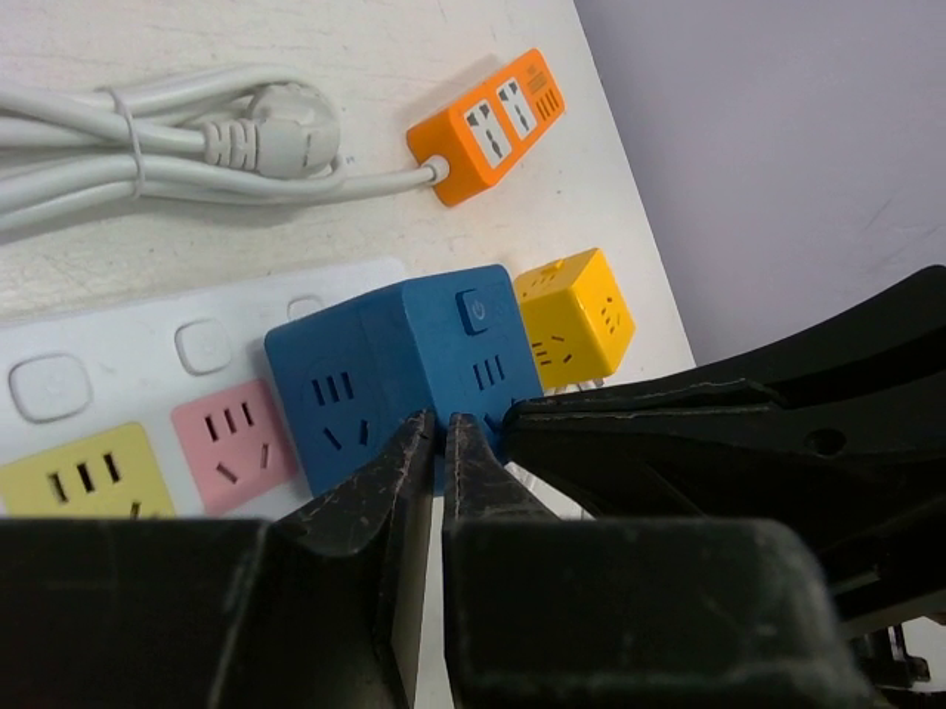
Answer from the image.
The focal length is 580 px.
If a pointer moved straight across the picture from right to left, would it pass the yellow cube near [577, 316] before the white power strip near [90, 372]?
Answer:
yes
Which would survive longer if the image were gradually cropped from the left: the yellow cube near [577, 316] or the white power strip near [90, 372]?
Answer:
the yellow cube
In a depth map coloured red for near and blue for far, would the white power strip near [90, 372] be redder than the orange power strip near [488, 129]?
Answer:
yes
